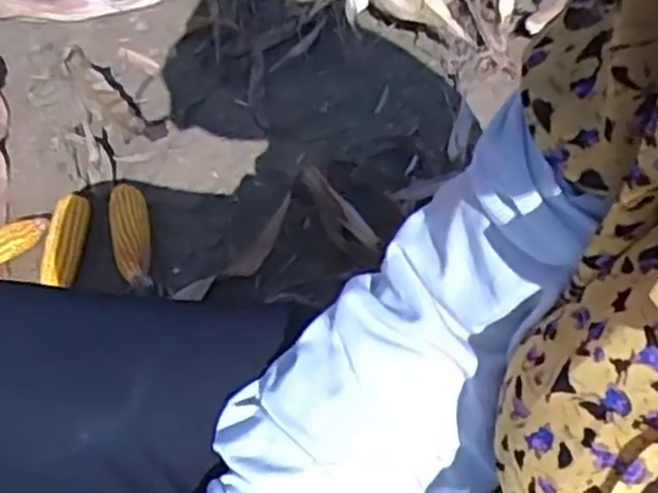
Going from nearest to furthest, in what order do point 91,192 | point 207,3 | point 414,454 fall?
point 414,454 < point 91,192 < point 207,3

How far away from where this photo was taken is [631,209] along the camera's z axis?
23.4 centimetres

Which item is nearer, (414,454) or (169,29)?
(414,454)

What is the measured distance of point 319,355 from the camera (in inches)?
13.65

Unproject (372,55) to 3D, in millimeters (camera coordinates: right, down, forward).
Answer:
(69, -306, 1273)

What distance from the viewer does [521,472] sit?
26.5 centimetres

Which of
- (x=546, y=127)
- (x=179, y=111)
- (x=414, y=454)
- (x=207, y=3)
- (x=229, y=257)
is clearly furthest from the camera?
(x=207, y=3)

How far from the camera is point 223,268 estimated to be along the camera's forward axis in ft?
3.12

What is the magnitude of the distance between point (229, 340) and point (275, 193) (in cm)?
69.2

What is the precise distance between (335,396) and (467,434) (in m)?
0.06

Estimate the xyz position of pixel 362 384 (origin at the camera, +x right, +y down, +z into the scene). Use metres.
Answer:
(0.014, 0.059, 0.330)

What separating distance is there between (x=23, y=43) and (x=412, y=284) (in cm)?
110.6

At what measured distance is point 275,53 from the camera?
1.26 meters

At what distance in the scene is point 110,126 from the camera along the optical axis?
3.444 ft

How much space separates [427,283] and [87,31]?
3.801ft

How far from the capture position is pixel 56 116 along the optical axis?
1.18 meters

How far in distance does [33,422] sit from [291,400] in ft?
0.39

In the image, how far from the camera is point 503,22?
1227 millimetres

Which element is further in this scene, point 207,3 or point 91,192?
point 207,3

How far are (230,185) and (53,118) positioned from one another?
1.047ft

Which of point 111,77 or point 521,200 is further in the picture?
point 111,77

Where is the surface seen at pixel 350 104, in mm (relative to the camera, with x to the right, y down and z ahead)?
(32, -214, 1194)

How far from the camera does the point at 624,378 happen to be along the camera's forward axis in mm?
236
